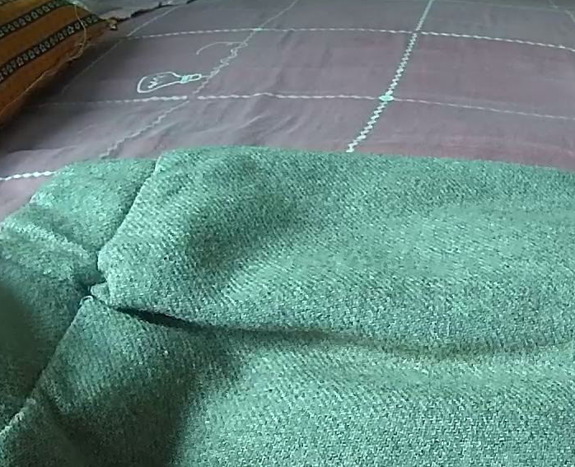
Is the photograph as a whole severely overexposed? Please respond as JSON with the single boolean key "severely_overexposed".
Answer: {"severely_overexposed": false}
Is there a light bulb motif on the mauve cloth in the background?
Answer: Yes, there is.
What's the camera depth reading for the grey-green knit pants at (416, 350)?
Answer: About 171 millimetres
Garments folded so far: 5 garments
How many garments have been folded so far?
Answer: So far, 5 garments have been folded.
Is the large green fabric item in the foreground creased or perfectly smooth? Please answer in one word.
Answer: Creased
